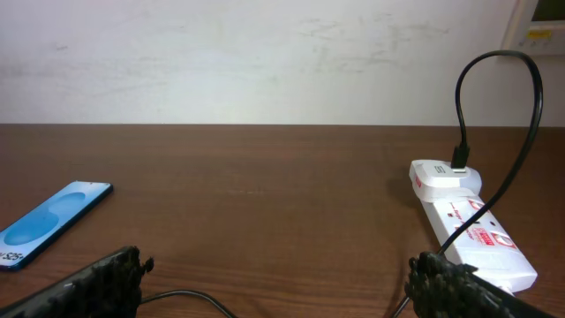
The left-right offset of the white adapter at column 483, row 248 with respect to the end effector is twenty centimetres right.
To center on the phone, the arm must translate left.
Looking down the gripper's axis, the fingertips are behind the phone by twenty centimetres.
The axial distance from the jaws to the white adapter at column 483, row 248 is fifteen centimetres.
